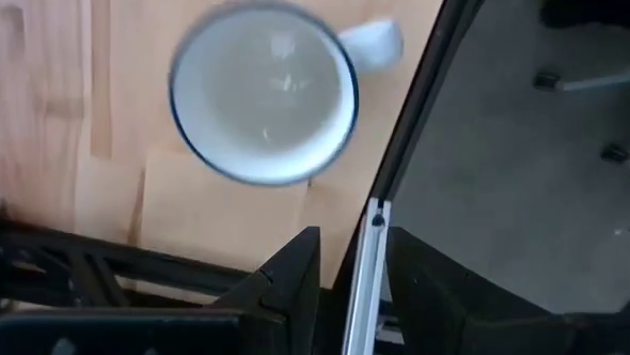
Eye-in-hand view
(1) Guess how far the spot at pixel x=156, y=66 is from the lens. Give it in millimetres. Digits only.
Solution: 254
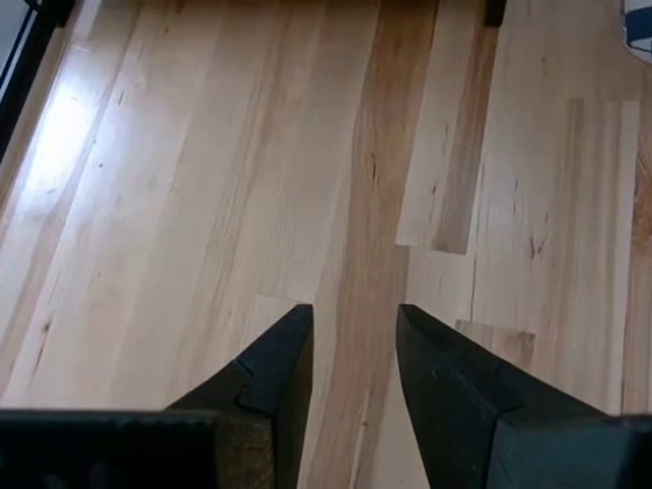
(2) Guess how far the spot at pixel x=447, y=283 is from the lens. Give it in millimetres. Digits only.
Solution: 268
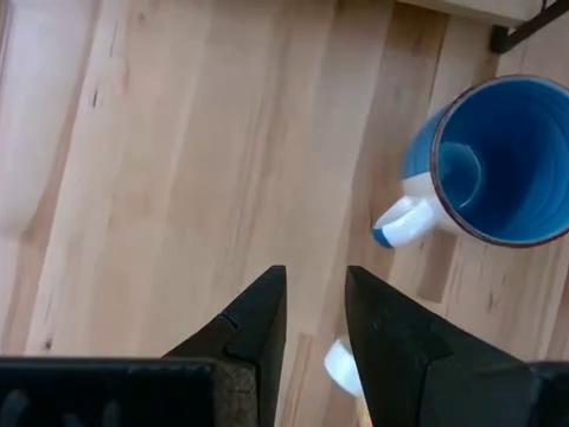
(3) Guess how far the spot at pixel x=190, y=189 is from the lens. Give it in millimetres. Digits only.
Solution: 298
